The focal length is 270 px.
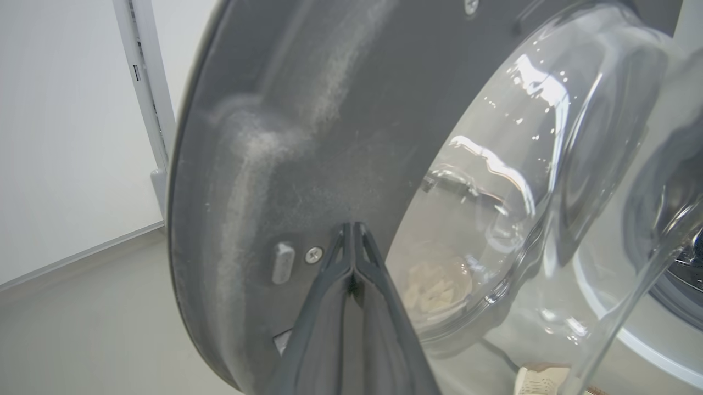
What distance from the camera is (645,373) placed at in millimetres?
362

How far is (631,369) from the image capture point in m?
0.376
